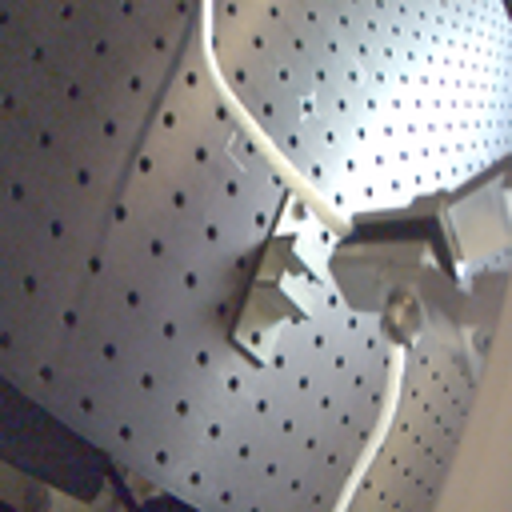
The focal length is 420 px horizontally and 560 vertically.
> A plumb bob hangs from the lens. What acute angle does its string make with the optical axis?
Approximately 34°.
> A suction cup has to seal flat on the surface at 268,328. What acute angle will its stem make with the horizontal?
Approximately 89°.
